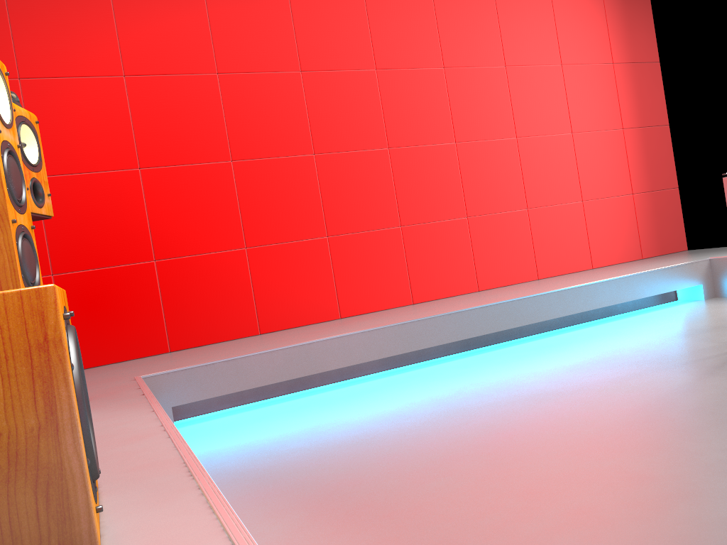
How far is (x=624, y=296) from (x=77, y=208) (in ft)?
9.98

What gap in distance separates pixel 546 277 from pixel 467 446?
2.81 meters

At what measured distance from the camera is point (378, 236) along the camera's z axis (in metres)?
3.91

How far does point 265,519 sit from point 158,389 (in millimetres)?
1249

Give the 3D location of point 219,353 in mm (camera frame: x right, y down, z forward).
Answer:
(-687, 383, 2992)

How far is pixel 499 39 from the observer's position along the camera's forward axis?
4.35m

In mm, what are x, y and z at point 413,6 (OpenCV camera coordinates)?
(325, -1726, 4088)

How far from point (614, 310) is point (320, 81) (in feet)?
7.46

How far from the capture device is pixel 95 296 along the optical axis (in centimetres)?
325

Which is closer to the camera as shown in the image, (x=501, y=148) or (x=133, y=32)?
(x=133, y=32)

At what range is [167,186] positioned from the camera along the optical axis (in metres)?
3.42

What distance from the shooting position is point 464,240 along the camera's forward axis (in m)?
4.16

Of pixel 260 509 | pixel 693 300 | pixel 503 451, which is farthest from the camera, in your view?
pixel 693 300

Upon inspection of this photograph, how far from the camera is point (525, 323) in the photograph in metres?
3.35

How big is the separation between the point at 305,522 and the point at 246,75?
2.82 meters

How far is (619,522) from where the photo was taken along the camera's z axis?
47.8 inches

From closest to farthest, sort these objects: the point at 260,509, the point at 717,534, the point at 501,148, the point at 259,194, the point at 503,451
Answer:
the point at 717,534, the point at 260,509, the point at 503,451, the point at 259,194, the point at 501,148

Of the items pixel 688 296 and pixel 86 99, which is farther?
pixel 688 296

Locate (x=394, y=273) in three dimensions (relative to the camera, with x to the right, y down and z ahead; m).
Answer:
(0.19, 0.01, 3.94)

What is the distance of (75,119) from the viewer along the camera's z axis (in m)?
3.26

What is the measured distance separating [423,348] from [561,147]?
222cm

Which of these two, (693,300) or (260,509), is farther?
(693,300)

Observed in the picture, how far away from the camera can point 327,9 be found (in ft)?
12.6
